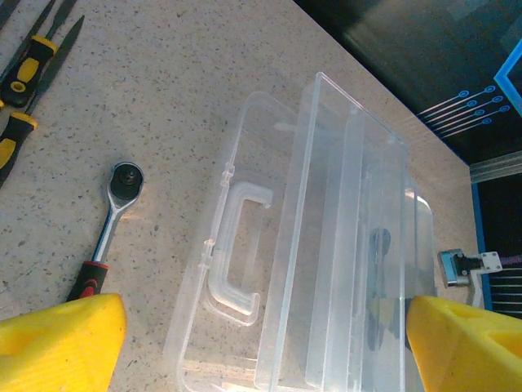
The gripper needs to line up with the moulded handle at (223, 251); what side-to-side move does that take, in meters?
0.039 meters left.
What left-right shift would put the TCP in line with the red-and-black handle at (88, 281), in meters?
0.123 meters left.
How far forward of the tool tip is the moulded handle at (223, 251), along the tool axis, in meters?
Approx. 0.175 meters.
